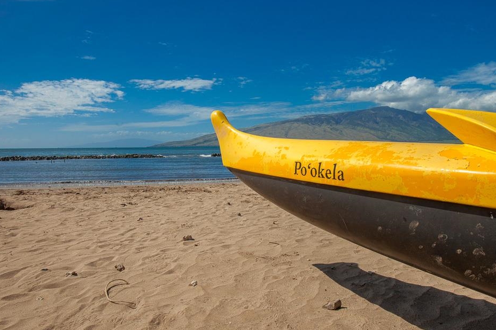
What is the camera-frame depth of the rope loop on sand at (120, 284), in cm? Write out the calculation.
Opposite edges: (106, 284), (135, 308)
Actual size across the view ≈ 30.7 cm
Size in the image = sqrt((135 - 106)^2 + (308 - 284)^2) = 38 px
Focal length ≈ 350 px
Distance from the camera = focal length * actual size / size in the image = 350 * 30.7 / 38 = 282.8 cm
